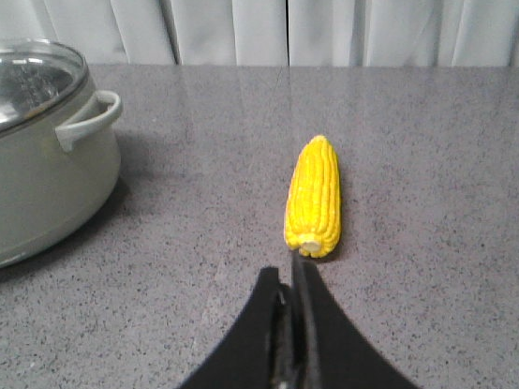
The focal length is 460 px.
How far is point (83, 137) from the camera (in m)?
0.415
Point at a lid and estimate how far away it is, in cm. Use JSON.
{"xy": [35, 66], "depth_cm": 50.5}
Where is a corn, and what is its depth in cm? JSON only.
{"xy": [312, 227], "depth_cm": 39.9}
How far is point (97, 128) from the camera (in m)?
0.399
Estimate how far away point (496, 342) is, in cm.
34.6
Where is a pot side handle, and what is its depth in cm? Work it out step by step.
Pixel: (81, 125)
Edges: (61, 146), (117, 95)
Size in pixels = √((117 − 61)² + (146 − 95)²) = 76 px
Real size ≈ 7.0 cm
Depth = focal length × real size / size in pixels = 460 × 7.0 / 76 = 42.4 cm
